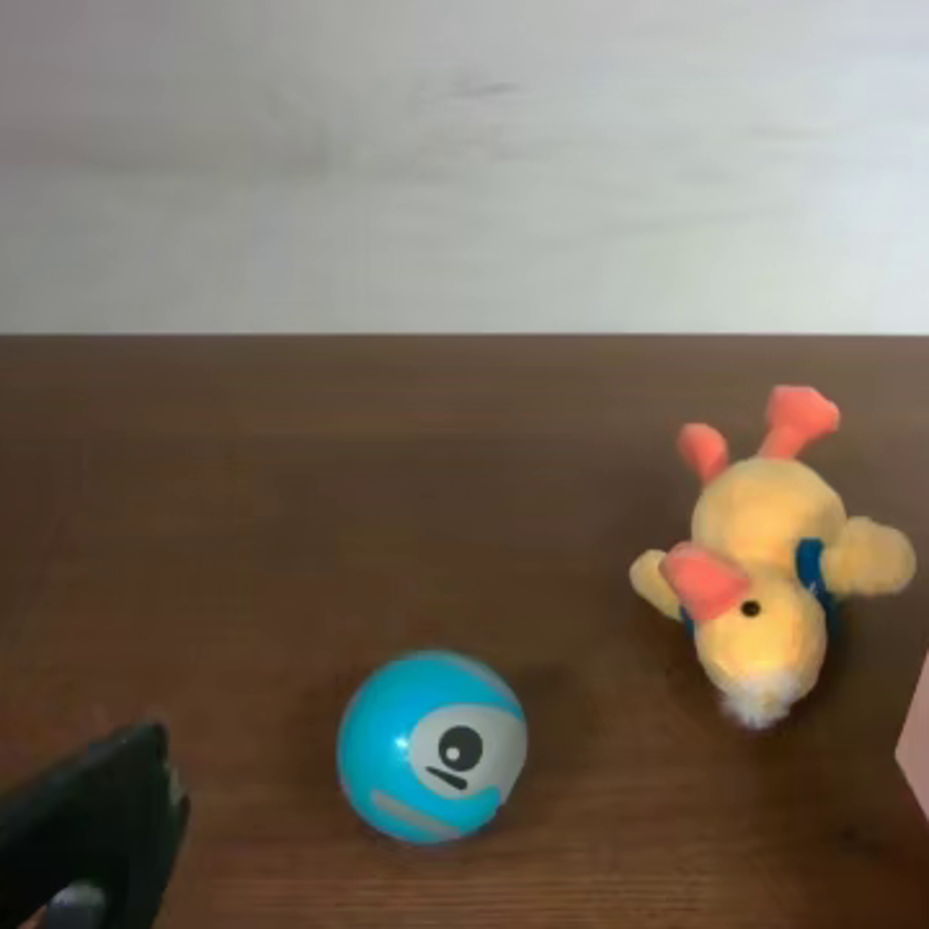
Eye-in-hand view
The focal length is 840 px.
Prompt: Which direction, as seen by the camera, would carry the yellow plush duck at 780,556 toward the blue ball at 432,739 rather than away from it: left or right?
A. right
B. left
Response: B.

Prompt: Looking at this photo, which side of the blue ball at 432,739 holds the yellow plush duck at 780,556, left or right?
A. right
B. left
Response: A.

